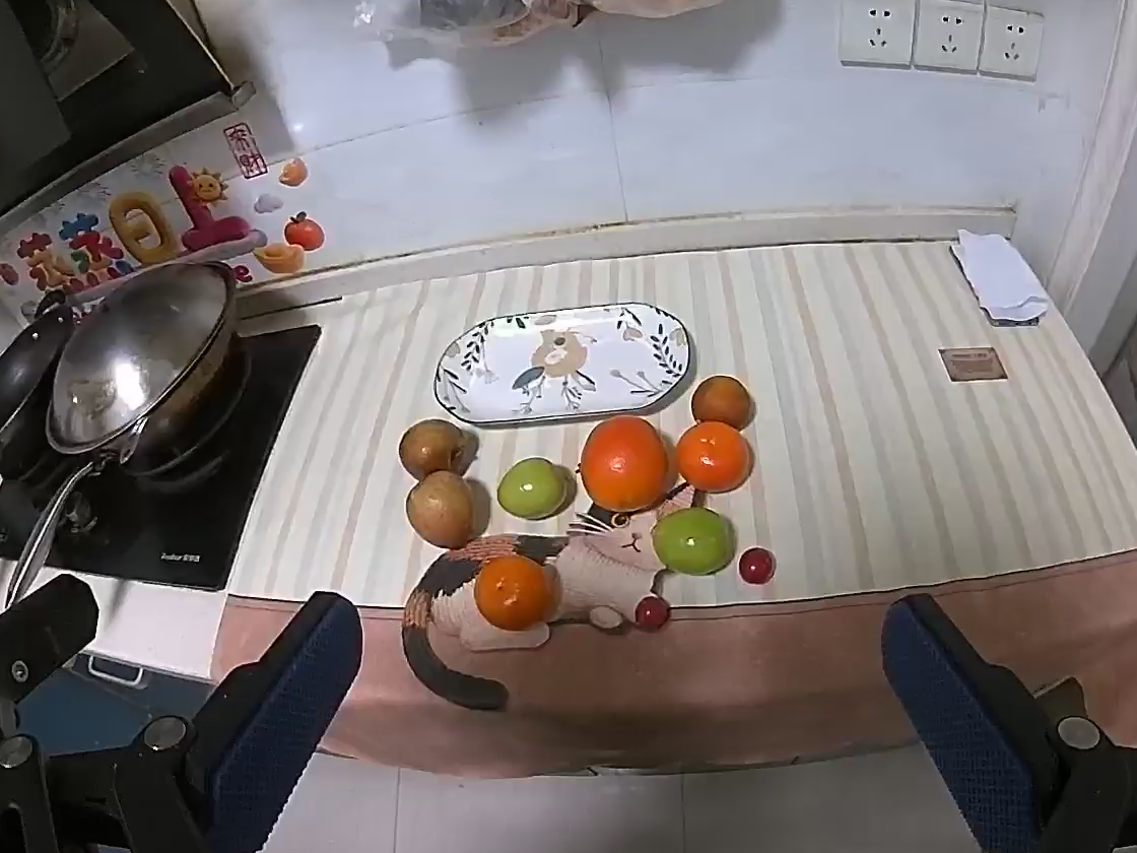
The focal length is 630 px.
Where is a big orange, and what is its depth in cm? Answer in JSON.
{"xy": [622, 460], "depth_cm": 52.6}
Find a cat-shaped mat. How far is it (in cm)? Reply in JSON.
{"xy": [595, 565], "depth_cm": 52.8}
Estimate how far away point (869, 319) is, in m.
0.67
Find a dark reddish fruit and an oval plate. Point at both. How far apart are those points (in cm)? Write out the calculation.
Dark reddish fruit: at (721, 400), depth: about 57.2 cm
Oval plate: at (661, 358), depth: about 65.9 cm
Offset across the image: about 6.7 cm
Depth offset = 65.9 - 57.2 = 8.7 cm
Straight-line distance = sqrt(offset across the image^2 + depth offset^2) = sqrt(6.7^2 + 8.7^2) = 11.0 cm
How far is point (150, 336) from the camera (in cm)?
55.8
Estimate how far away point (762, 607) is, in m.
0.49
